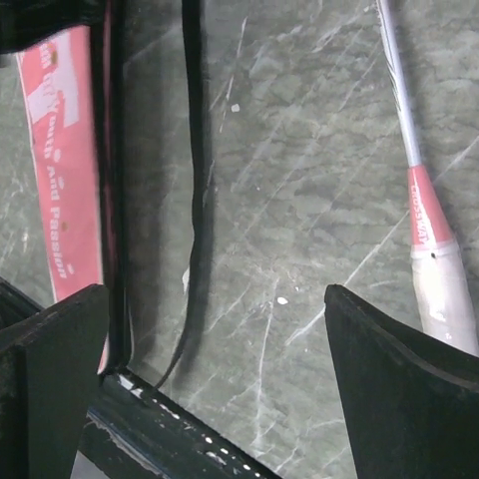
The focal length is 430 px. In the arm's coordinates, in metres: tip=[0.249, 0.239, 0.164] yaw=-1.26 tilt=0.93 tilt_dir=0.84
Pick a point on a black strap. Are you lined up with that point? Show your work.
Black strap: at (192, 341)
Spot straight below the gripper: (360, 245)
Offset right in the picture ≈ -0.139 m
Offset up in the picture ≈ -0.091 m
Picture right, in the arm's axes = (cos(yaw), sin(yaw)) = (cos(-1.26), sin(-1.26)) = (0.306, -0.952)
Picture up, in the arm's axes = (-sin(yaw), cos(yaw)) = (0.952, 0.306)
Move = offset right × picture right + offset up × picture up = -0.139 × (0.306, -0.952) + (-0.091) × (0.952, 0.306) = (-0.129, 0.104) m
Target = tip + move = (0.249, 0.239) + (-0.129, 0.104) = (0.120, 0.343) m
Distance to move = √((-0.129)² + 0.104²) = 0.166 m
Lined up (within 0.02 m)? 0.166 ≥ 0.02, so no
